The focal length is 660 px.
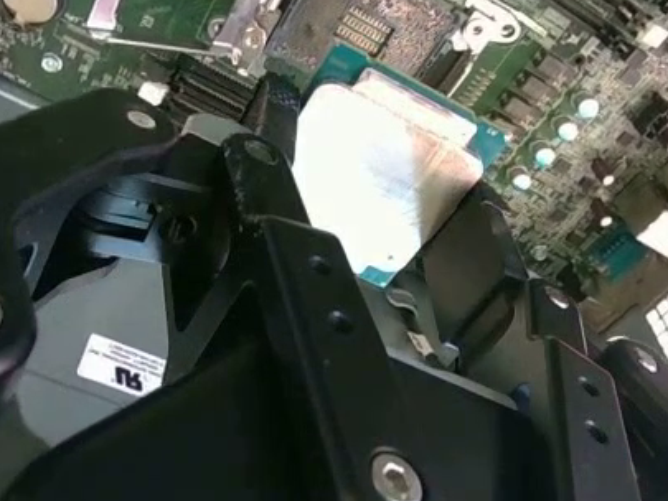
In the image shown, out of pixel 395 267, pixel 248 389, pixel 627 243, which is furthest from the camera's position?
pixel 627 243

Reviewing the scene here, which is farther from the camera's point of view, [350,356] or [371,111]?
[371,111]

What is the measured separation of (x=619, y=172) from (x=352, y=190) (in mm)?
180

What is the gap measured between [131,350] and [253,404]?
0.144 metres

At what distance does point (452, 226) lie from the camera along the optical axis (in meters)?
0.149

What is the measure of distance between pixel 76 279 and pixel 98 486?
0.154 feet

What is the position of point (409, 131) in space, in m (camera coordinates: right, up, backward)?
(0.016, 0.025, -0.135)

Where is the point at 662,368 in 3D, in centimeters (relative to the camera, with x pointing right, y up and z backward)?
(5.6, -2.0, -11.3)

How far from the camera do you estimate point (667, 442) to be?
102mm

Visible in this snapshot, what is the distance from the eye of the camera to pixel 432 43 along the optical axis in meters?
0.243

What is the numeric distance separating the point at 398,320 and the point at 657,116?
0.136 metres

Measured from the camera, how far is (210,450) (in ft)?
0.216

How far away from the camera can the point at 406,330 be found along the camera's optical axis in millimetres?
293

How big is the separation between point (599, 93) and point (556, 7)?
0.143 ft

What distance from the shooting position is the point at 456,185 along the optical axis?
0.145m

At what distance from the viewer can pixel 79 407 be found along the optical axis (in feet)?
0.593

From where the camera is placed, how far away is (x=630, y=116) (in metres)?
0.265

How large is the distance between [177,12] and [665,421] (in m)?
0.210

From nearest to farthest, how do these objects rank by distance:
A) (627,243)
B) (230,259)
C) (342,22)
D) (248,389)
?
(248,389) → (230,259) → (342,22) → (627,243)

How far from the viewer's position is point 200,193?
0.340 ft

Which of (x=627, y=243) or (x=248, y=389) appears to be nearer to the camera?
(x=248, y=389)

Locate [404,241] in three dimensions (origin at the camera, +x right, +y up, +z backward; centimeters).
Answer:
(1.7, 0.2, -15.5)
